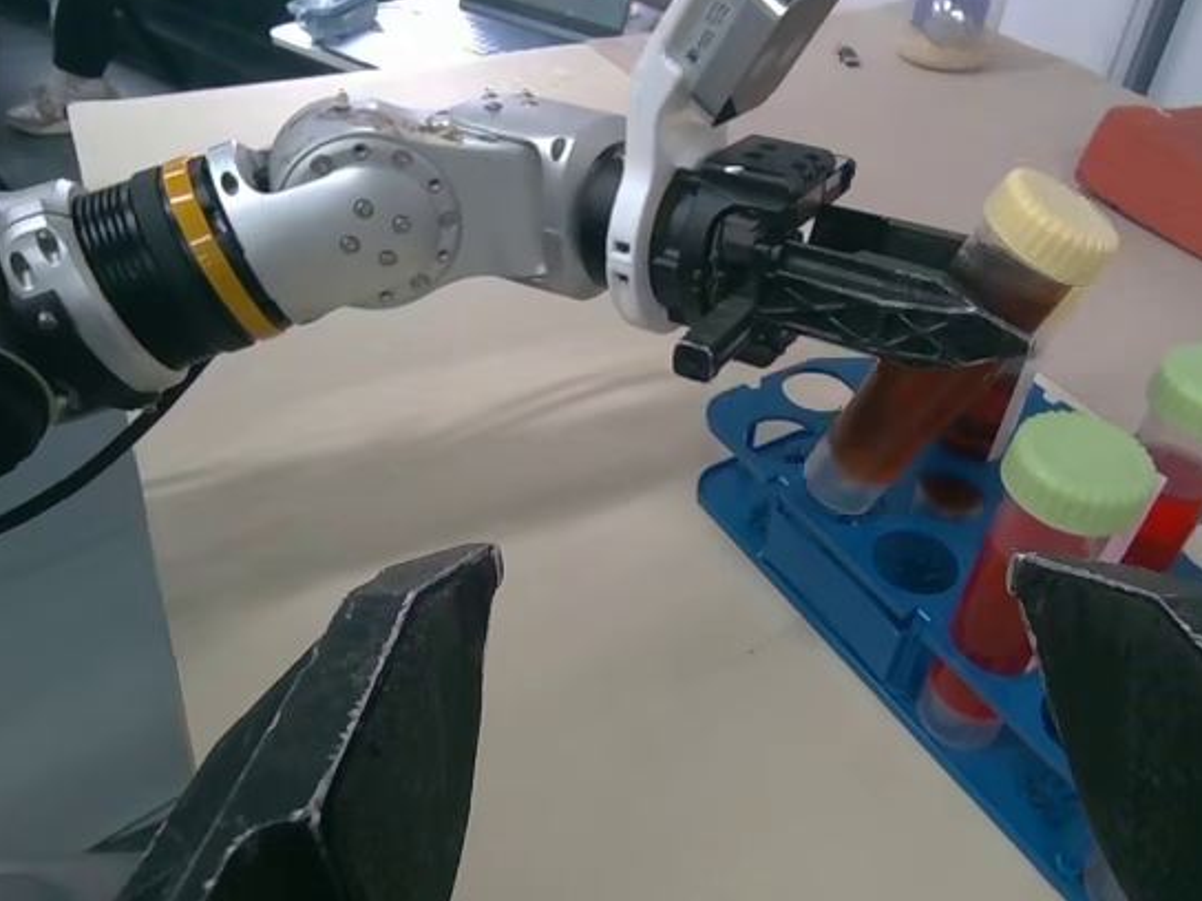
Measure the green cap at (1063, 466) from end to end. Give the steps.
True size ≈ 3.2 cm
Endpoints: (1014, 442), (1145, 507)
Size in pixels = √((1145 − 1014)² + (507 − 442)²) = 146 px
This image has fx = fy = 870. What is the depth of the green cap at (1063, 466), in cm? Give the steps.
Distance from the camera = focal length × true size / size in pixels = 870 × 3.2 / 146 = 19.1 cm
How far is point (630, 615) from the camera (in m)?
0.309
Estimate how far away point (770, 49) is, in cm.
23.7
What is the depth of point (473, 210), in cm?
26.7
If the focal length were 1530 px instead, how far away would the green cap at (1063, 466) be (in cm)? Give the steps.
Distance from the camera = focal length × true size / size in pixels = 1530 × 3.2 / 146 = 33.5 cm
